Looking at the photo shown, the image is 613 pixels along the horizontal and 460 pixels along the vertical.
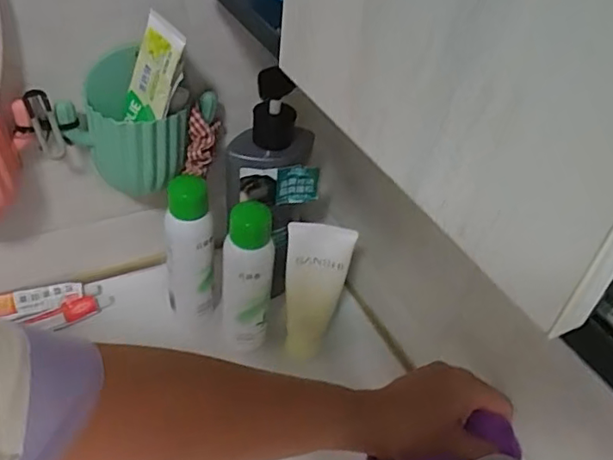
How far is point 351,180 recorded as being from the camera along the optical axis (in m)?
0.561

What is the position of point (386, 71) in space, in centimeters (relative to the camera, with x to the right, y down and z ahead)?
(3.2, -6.3, 22.4)

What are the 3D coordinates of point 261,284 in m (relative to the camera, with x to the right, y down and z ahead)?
(-0.040, 0.049, 0.501)

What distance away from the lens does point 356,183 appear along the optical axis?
1.833ft

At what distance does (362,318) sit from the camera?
1.851 ft

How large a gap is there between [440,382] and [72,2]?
0.421m

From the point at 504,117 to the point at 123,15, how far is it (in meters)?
0.421

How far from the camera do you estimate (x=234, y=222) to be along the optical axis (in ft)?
1.552

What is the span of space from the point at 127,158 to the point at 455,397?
326mm

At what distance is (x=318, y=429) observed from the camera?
35.4 centimetres

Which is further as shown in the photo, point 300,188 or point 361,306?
point 361,306

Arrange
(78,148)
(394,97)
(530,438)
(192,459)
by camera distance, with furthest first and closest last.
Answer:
(78,148), (530,438), (192,459), (394,97)

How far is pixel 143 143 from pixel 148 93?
0.043 meters

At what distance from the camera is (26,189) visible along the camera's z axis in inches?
19.46

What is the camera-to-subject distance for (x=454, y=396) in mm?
381

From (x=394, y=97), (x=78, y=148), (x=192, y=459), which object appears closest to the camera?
(x=394, y=97)

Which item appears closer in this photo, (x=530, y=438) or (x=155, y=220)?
(x=530, y=438)

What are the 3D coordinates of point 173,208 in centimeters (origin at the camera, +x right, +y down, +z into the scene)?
(-11.5, -1.9, 48.2)

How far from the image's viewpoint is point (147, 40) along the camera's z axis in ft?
1.442

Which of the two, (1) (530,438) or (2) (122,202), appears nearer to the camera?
(1) (530,438)

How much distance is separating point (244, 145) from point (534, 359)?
0.960 ft

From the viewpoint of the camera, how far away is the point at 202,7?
1.521 feet

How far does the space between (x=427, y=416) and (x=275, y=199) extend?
23.3 cm
